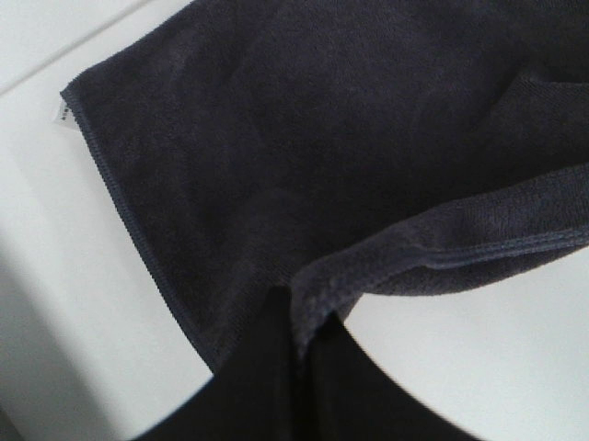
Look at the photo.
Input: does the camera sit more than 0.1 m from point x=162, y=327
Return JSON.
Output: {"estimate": true}
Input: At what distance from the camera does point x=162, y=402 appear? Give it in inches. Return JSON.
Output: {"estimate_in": 10.0}
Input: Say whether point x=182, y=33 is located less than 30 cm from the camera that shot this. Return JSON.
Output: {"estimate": true}
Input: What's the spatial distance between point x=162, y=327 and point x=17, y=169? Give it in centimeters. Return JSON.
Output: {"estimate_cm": 12.5}
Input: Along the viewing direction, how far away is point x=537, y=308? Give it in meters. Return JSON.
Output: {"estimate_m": 0.263}
